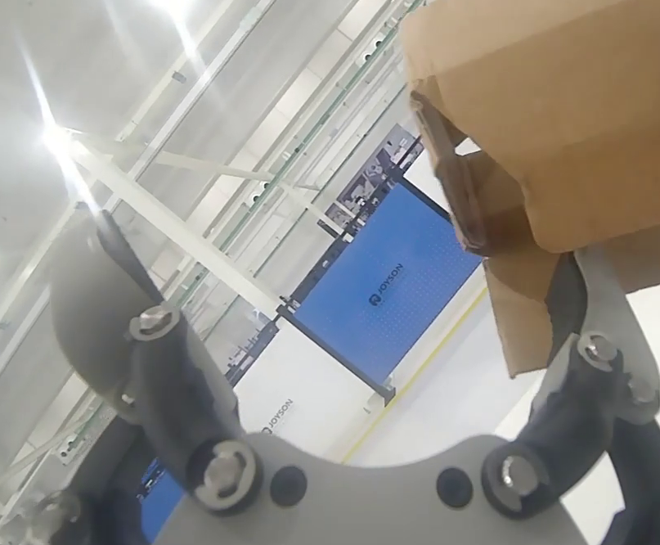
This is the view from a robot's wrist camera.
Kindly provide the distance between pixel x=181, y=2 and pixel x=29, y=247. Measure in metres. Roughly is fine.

That's roughly 3.3 meters.

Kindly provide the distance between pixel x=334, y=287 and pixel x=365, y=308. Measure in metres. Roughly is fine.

That's roughly 0.3 meters.

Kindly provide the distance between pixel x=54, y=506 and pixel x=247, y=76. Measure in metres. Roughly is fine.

That's roughly 5.9 meters.

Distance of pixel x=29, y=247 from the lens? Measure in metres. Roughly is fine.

4.8 meters, roughly.

